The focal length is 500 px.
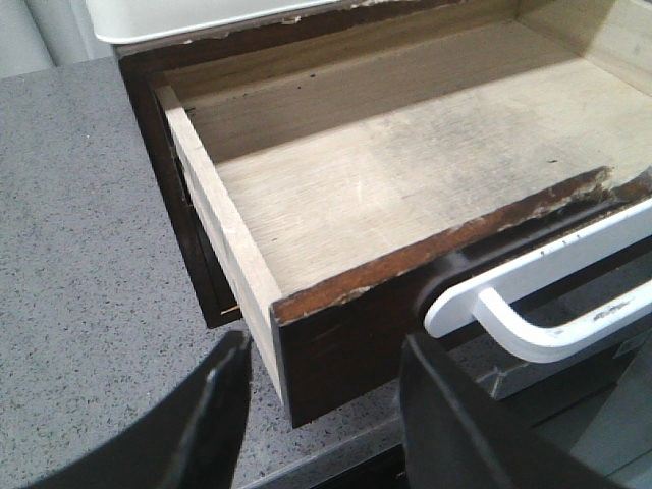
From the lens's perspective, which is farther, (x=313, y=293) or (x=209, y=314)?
(x=209, y=314)

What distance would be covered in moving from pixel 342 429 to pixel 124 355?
16.1 cm

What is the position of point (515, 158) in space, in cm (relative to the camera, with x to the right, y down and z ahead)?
(12.1, -4.2, 32.2)

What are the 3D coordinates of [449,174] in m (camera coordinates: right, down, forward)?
(0.076, -0.031, 0.312)

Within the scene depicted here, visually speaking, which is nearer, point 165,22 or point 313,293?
point 313,293

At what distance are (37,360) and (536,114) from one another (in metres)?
0.39

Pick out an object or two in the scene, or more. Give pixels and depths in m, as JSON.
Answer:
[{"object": "open drawer", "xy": [406, 174], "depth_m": 0.313}]

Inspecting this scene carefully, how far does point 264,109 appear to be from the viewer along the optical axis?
347 millimetres

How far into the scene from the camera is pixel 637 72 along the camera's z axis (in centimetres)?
36.9

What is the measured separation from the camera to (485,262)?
7.11 inches

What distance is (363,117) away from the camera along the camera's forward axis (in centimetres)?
35.0

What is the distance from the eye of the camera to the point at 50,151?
0.54 m

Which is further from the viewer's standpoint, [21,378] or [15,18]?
[15,18]

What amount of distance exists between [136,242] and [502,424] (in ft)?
1.33

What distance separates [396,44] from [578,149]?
0.521 ft

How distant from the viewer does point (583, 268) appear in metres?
0.22

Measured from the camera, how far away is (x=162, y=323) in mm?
373

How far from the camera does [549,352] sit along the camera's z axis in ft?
0.55
